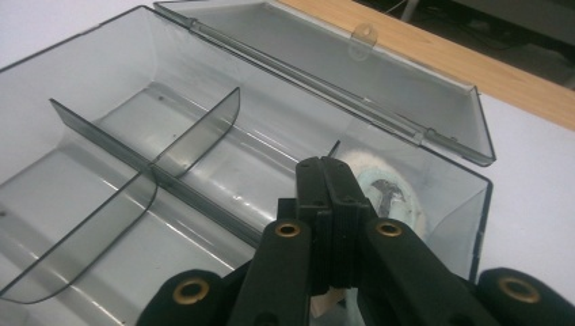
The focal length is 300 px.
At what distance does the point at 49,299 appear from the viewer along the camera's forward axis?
0.355 feet

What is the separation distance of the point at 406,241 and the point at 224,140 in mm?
117

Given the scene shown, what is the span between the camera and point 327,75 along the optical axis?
20.6 centimetres

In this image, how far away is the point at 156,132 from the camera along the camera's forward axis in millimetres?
157

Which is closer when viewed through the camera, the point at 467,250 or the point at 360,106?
the point at 467,250

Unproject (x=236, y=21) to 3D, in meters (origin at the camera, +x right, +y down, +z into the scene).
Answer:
(-0.040, -0.111, 0.229)

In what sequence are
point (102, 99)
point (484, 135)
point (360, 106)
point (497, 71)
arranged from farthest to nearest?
point (497, 71)
point (484, 135)
point (102, 99)
point (360, 106)

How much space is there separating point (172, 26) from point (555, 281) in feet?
0.738

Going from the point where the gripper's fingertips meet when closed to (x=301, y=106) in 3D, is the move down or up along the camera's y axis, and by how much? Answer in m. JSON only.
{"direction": "up", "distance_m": 0.033}

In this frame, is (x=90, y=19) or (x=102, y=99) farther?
(x=90, y=19)

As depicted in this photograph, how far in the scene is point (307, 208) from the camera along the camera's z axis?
2.89 inches

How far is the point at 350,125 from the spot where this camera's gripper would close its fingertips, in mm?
34

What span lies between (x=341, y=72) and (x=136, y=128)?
13.9 centimetres

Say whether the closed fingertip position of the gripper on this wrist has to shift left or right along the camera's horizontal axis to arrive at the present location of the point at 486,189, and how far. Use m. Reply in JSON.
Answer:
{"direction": "right", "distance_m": 0.066}

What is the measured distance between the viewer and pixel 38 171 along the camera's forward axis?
0.136 m

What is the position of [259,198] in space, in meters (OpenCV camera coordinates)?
(-0.013, 0.017, 0.141)

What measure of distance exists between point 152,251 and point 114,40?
102 millimetres

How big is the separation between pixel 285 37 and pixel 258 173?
127 millimetres

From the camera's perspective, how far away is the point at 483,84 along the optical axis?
256 mm

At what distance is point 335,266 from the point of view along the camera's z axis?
75mm

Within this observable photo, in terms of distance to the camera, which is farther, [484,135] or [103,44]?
[484,135]

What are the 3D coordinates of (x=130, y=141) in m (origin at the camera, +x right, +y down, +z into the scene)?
(-0.081, -0.011, 0.152)

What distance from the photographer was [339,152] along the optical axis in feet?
0.440

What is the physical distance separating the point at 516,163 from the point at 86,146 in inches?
9.70

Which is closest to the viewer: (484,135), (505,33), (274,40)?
(484,135)

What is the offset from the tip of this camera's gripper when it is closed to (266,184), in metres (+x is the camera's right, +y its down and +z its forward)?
(-0.019, 0.004, 0.035)

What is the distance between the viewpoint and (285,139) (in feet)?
0.512
